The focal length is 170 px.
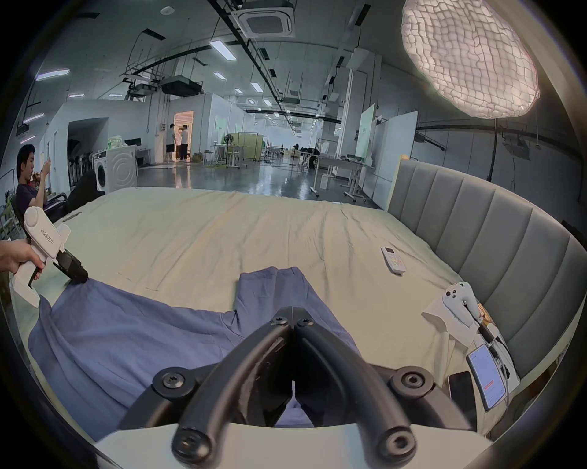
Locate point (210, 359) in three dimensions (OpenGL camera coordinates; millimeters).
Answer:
(-118, -177, -187)

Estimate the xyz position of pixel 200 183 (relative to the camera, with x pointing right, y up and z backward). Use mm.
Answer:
(-1957, 1075, -3209)

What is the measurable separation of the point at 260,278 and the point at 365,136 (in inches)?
161.18

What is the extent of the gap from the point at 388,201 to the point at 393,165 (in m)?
2.076

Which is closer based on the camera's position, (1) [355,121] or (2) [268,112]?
(1) [355,121]

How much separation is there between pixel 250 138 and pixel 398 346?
702.5 centimetres

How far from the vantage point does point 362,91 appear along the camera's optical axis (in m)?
4.094

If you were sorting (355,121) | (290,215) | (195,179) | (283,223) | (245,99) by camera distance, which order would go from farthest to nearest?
(245,99), (355,121), (195,179), (290,215), (283,223)

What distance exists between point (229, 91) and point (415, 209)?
26.529 feet

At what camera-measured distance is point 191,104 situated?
15.750ft

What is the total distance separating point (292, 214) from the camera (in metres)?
0.723

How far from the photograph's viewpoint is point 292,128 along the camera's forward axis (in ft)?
19.327

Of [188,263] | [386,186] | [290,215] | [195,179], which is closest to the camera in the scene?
[188,263]

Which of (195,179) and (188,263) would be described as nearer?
(188,263)

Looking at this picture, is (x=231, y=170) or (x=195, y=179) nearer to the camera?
(x=195, y=179)

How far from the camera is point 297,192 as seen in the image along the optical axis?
3.216 m

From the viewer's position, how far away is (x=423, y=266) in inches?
18.48

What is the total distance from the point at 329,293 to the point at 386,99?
7654mm

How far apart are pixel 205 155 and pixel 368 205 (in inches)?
222.17

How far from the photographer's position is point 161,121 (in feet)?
15.200

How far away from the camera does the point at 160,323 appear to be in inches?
8.30

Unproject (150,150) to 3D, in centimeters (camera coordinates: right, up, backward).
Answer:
(-568.7, 335.6, -481.9)

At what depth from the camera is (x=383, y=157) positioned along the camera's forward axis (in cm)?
286.5
